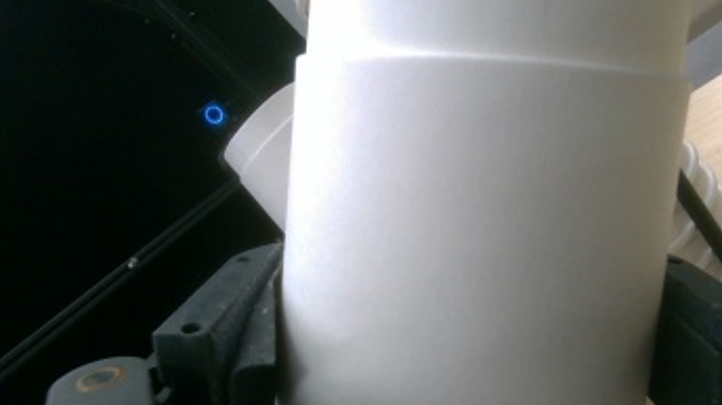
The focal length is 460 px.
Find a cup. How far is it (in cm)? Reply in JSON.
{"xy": [479, 271], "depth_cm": 6.1}
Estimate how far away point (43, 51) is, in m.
1.271
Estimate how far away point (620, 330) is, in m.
0.069
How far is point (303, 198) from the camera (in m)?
0.071
